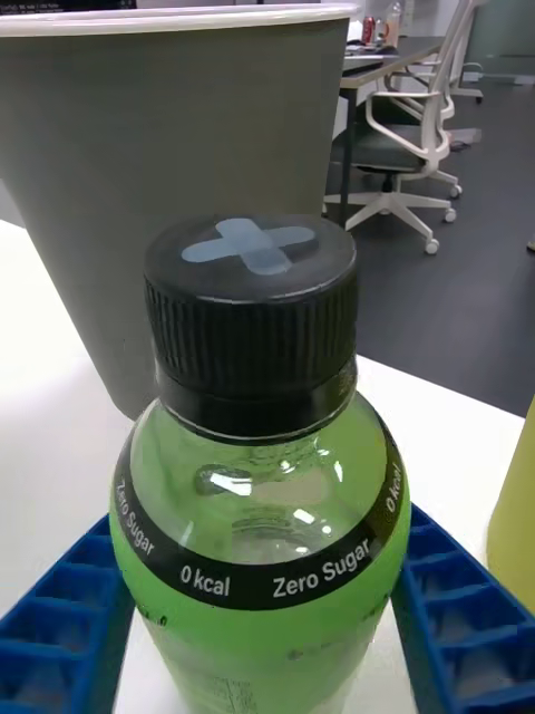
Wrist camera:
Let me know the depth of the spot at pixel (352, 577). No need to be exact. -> about 8 centimeters
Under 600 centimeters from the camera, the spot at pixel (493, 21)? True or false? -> true
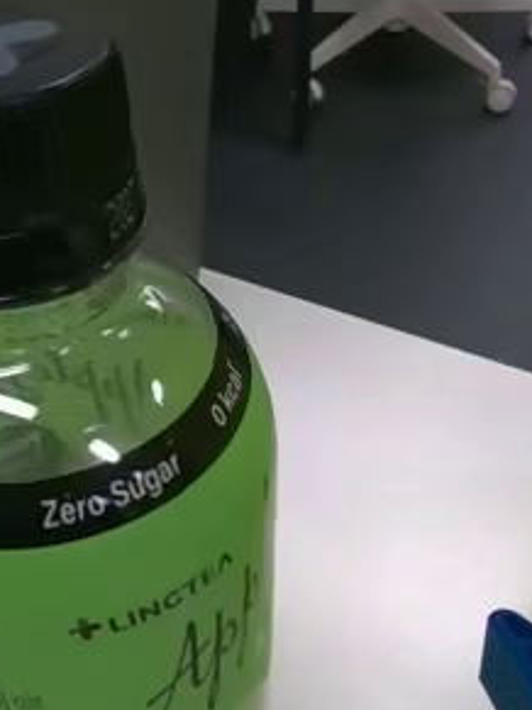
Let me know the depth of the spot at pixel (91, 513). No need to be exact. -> about 11 centimeters
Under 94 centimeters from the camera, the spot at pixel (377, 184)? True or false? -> false
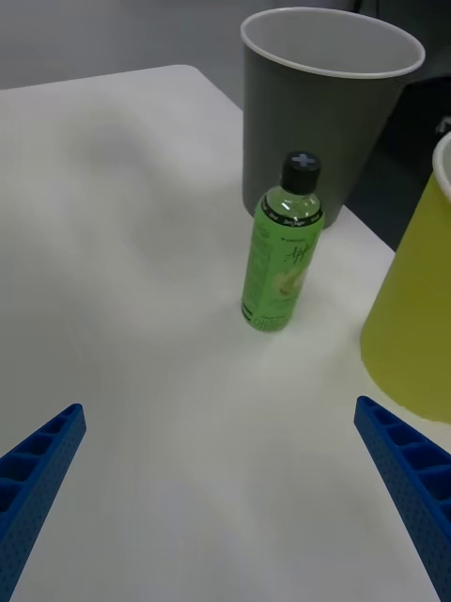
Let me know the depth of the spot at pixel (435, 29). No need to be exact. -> about 235 centimeters
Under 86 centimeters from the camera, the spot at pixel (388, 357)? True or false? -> true
